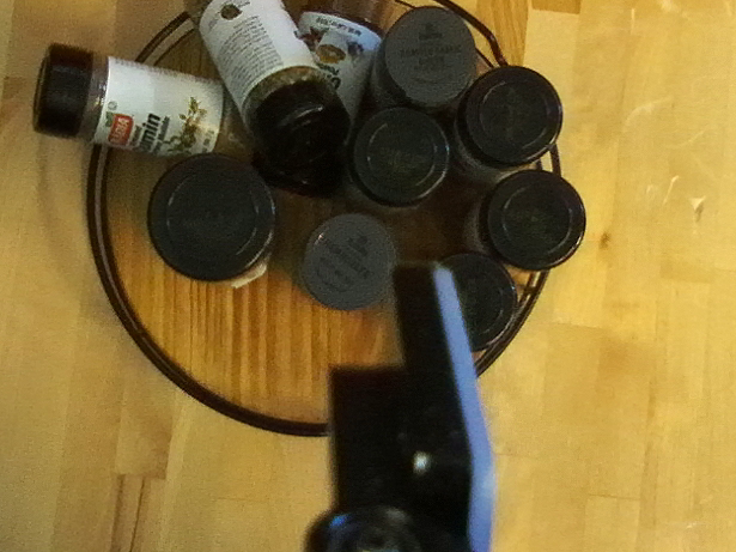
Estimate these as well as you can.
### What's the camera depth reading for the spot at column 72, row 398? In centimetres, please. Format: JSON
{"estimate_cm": 67.0}

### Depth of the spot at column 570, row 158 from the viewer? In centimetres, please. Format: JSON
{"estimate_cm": 69.0}

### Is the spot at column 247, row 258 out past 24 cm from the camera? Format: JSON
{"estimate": true}

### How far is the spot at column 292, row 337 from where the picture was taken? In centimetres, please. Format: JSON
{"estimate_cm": 66.3}

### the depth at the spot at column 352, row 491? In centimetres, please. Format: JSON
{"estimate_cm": 11.7}

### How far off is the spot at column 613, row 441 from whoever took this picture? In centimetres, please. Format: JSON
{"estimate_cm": 68.7}

